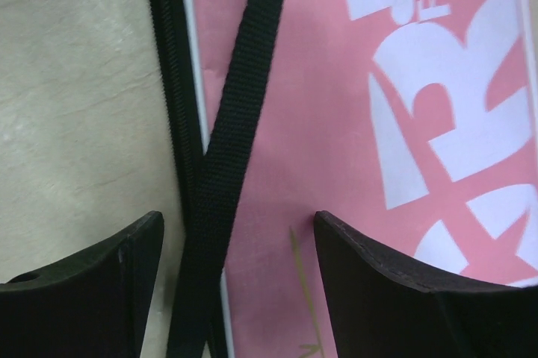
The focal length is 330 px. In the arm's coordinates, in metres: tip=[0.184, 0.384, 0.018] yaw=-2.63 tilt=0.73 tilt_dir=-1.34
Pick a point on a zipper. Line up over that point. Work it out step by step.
Zipper: at (169, 20)
Going straight down, the gripper lands at: (238, 217)
Error right in the picture ≈ -0.027 m
Error up in the picture ≈ 0.084 m
Picture right, in the arm's axes = (cos(yaw), sin(yaw)) = (cos(-2.63), sin(-2.63)) = (-0.872, -0.490)
Picture up, in the arm's axes = (-sin(yaw), cos(yaw)) = (0.490, -0.872)
Move = error right * picture right + error up * picture up = -0.027 * (-0.872, -0.490) + 0.084 * (0.490, -0.872) = (0.065, -0.060) m
New position = tip + move = (0.184, 0.384) + (0.065, -0.060) = (0.249, 0.324) m
Length of the move = sqrt(0.065^2 + (-0.060)^2) = 0.088 m
Lined up already (within 0.02 m)? 0.088 >= 0.02, so no
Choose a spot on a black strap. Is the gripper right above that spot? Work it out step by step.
Black strap: at (226, 159)
Going straight down, the gripper lands at: (238, 217)
Error right in the picture ≈ -0.006 m
Error up in the picture ≈ 0.028 m
Picture right, in the arm's axes = (cos(yaw), sin(yaw)) = (cos(-2.63), sin(-2.63)) = (-0.872, -0.490)
Picture up, in the arm's axes = (-sin(yaw), cos(yaw)) = (0.490, -0.872)
Move = error right * picture right + error up * picture up = -0.006 * (-0.872, -0.490) + 0.028 * (0.490, -0.872) = (0.019, -0.021) m
New position = tip + move = (0.184, 0.384) + (0.019, -0.021) = (0.203, 0.363) m
Length of the move = sqrt(0.019^2 + (-0.021)^2) = 0.028 m
Lined up (within 0.02 m)? 0.028 >= 0.02, so no
